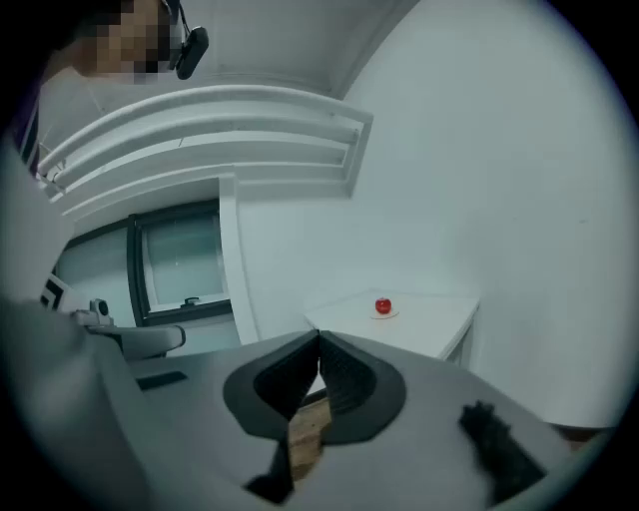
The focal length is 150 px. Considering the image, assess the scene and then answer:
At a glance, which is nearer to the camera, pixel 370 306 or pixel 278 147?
pixel 370 306

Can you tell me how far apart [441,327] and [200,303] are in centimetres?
138.9

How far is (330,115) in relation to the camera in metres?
1.208

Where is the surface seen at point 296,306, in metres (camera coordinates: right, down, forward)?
(-0.167, 0.345, 0.964)

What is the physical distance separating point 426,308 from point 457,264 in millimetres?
262

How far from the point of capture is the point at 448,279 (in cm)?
62.9

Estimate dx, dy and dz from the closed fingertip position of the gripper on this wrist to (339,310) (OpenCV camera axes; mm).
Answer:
(125, 297, 800)

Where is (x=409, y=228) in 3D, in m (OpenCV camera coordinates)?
(0.525, -0.160, 0.812)

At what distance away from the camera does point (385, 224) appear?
975 millimetres

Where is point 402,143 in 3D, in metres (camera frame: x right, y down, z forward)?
(0.486, -0.666, 0.711)

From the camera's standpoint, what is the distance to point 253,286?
0.882 m

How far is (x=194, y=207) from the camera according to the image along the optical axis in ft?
3.010

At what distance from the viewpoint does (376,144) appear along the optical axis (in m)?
0.885

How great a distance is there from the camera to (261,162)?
101.8cm

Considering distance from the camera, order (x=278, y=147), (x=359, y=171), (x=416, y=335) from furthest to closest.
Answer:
(x=359, y=171) → (x=278, y=147) → (x=416, y=335)

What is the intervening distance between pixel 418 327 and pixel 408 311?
160 mm

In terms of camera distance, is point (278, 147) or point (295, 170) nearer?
point (278, 147)

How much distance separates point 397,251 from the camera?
0.917m

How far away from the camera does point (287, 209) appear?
104.3 cm

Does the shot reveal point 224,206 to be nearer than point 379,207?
Yes

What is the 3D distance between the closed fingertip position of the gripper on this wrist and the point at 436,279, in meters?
0.864

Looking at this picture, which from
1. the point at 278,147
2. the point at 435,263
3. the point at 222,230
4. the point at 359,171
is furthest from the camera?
the point at 359,171

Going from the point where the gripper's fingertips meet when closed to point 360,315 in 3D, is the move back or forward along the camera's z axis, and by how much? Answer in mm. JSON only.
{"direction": "forward", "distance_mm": 653}

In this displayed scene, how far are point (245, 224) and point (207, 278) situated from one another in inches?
21.99

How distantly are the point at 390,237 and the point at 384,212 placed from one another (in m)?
0.176

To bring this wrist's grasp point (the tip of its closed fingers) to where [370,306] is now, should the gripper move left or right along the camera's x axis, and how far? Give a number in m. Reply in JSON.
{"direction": "right", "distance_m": 0.301}

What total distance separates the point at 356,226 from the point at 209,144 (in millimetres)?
1281
